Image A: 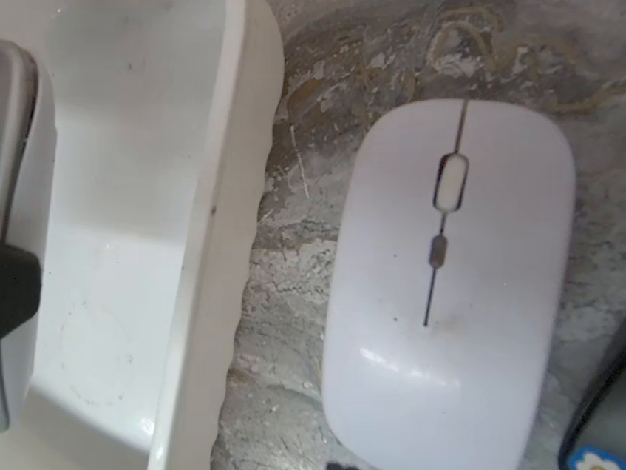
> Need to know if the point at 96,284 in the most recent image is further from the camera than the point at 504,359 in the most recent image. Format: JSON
{"value": true}
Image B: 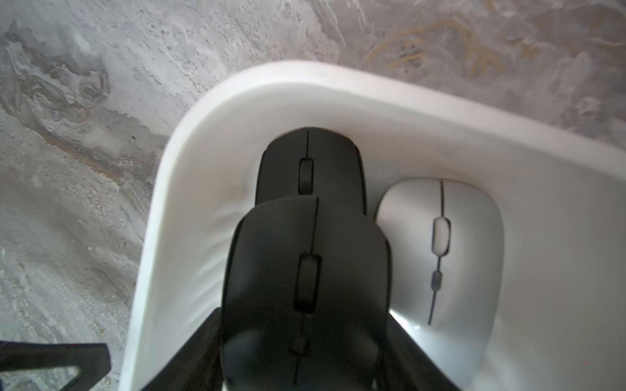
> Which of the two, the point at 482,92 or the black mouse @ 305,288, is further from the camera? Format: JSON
{"value": "point at 482,92"}
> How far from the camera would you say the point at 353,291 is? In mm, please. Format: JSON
{"value_mm": 69}
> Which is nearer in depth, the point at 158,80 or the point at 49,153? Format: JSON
{"value": "point at 158,80"}
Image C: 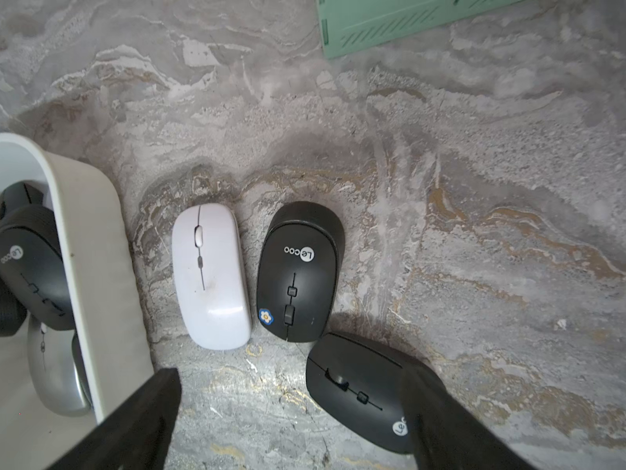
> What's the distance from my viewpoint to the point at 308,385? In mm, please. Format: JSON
{"value_mm": 198}
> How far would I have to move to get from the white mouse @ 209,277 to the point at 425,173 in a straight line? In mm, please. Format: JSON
{"value_mm": 175}
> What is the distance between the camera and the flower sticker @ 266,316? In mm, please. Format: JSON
{"value_mm": 198}
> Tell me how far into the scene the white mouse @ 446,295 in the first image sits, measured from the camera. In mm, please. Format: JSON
{"value_mm": 158}
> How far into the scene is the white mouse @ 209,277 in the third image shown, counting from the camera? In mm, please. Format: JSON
{"value_mm": 193}
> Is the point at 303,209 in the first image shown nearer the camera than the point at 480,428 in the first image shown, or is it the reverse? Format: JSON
{"value": "point at 480,428 in the first image shown"}
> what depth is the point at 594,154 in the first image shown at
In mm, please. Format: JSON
{"value_mm": 171}
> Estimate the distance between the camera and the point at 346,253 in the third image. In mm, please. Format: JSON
{"value_mm": 207}
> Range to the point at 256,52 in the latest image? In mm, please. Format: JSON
{"value_mm": 206}
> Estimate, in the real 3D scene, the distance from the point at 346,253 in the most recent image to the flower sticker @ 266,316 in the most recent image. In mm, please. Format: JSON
{"value_mm": 76}
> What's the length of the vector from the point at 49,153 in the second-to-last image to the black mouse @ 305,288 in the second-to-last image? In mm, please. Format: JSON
{"value_mm": 235}
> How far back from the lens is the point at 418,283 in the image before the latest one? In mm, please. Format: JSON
{"value_mm": 100}
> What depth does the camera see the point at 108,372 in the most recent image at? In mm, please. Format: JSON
{"value_mm": 175}
